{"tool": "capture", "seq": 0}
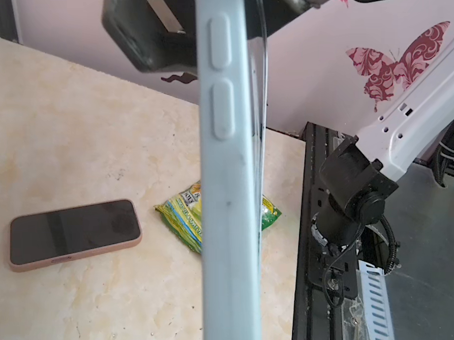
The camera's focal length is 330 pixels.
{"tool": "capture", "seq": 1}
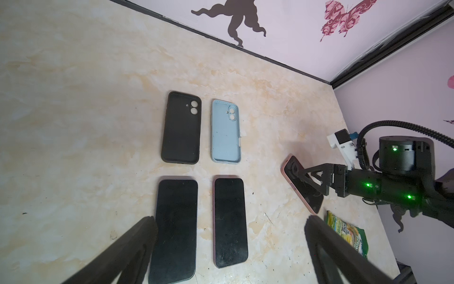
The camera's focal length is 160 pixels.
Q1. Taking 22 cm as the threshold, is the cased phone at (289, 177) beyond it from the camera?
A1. yes

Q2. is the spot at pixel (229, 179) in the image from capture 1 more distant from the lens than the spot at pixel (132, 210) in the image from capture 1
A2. yes

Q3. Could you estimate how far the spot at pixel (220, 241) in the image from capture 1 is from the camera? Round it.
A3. I'd say 30 cm.

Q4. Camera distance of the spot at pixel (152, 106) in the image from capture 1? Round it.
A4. Depth: 33 cm.

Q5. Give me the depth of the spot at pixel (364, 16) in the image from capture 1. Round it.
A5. 55 cm.

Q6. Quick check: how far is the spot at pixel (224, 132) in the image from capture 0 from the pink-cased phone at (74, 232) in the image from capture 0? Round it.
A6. Somewhere around 40 cm.

